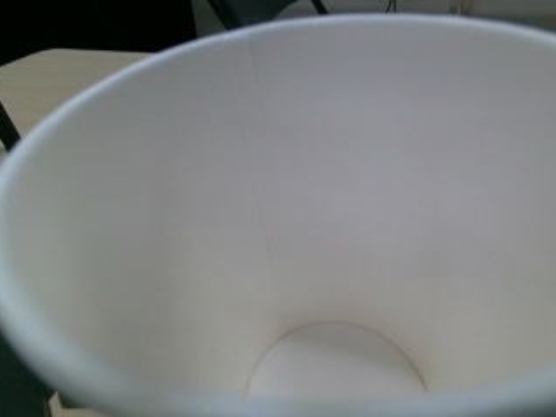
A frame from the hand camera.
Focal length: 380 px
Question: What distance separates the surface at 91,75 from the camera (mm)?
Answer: 426mm

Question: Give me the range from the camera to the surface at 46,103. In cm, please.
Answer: 37.5cm

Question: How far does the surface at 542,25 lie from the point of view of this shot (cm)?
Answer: 116.1cm

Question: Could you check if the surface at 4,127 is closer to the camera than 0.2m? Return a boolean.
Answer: true

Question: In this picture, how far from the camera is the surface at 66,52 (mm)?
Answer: 517mm

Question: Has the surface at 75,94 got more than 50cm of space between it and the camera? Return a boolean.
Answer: false

